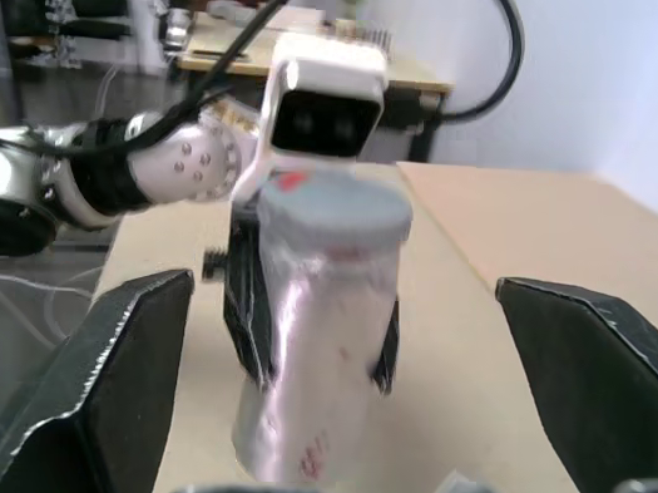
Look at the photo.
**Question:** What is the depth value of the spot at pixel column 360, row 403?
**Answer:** It's about 157 millimeters away.

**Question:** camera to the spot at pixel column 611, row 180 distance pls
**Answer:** It's 843 millimeters away.

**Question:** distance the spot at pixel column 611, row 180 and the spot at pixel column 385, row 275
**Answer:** roughly 840 millimeters

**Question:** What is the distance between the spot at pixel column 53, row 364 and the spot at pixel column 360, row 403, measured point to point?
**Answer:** It comes to 110 millimeters.

